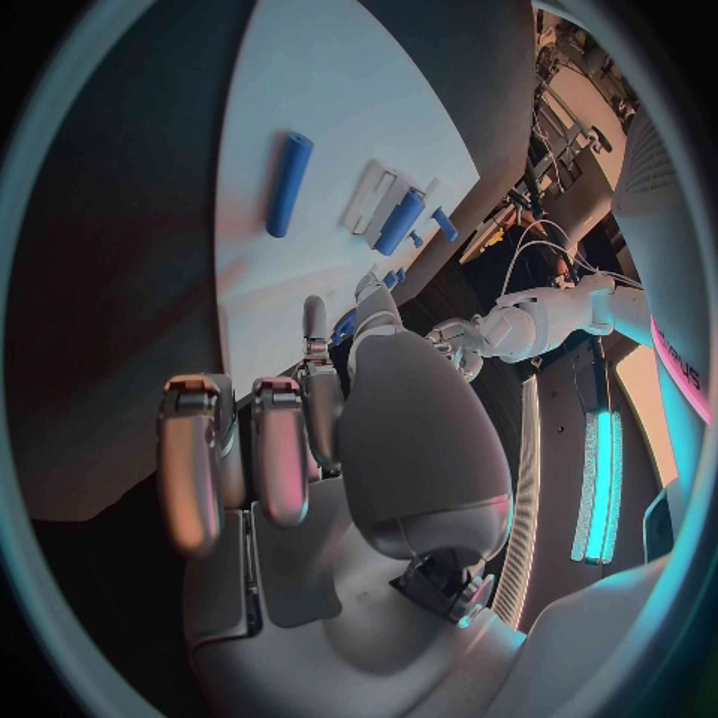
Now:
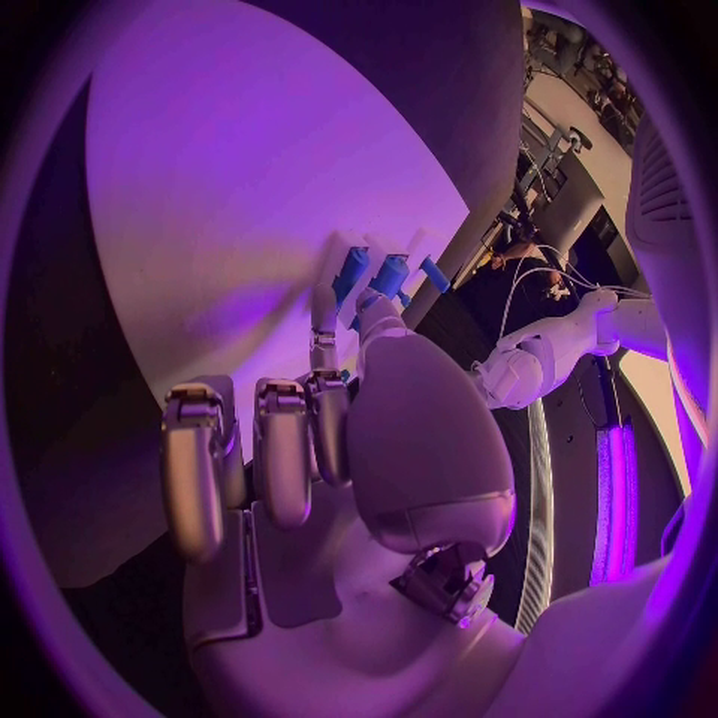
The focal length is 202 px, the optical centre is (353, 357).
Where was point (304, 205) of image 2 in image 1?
[360, 133]
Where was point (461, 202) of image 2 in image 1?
[473, 167]
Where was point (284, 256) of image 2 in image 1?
[340, 166]
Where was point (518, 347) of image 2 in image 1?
[515, 306]
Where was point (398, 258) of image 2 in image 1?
[418, 193]
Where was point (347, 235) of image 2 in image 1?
[381, 162]
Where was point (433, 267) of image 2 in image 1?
[444, 218]
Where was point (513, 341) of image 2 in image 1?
[512, 300]
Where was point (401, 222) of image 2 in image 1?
[422, 168]
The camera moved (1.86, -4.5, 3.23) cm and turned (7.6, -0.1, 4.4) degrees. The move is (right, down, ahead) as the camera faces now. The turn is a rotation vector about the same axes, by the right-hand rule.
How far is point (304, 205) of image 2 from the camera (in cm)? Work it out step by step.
Match in image 1: (360, 133)
Lens distortion: too large to triangulate
Estimated depth ≈ 7.9 cm
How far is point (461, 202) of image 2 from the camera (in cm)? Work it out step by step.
Match in image 1: (473, 167)
Lens distortion: too large to triangulate
Estimated depth ≈ 20.5 cm
